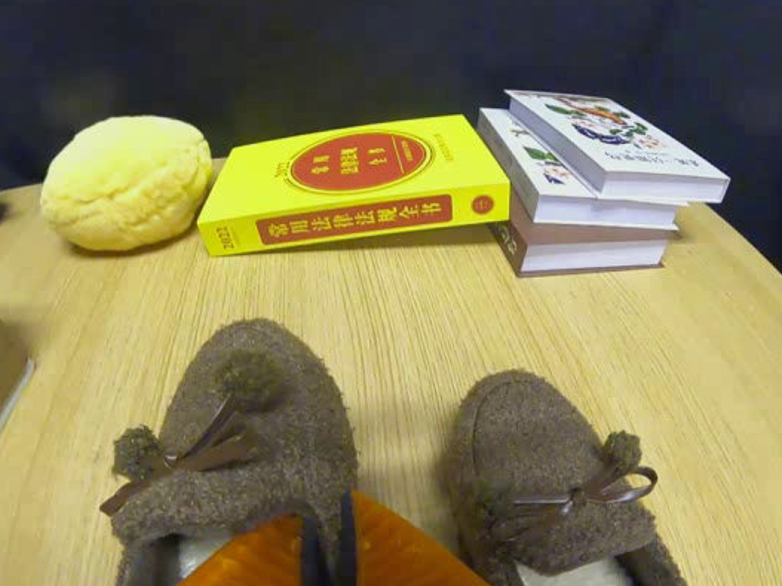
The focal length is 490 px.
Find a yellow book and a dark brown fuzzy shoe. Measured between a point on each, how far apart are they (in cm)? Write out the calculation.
Yellow book: pixel (367, 180), depth ≈ 40.6 cm
Dark brown fuzzy shoe: pixel (545, 499), depth ≈ 15.3 cm
Offset across the image ≈ 20.7 cm
Depth offset = 40.6 - 15.3 = 25.3 cm
Straight-line distance = sqrt(offset across the image^2 + depth offset^2) = sqrt(20.7^2 + 25.3^2) = 32.7 cm
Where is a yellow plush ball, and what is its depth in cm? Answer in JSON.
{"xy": [129, 177], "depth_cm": 37.0}
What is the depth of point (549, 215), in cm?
37.6
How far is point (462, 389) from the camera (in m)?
0.286
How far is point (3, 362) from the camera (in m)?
0.285
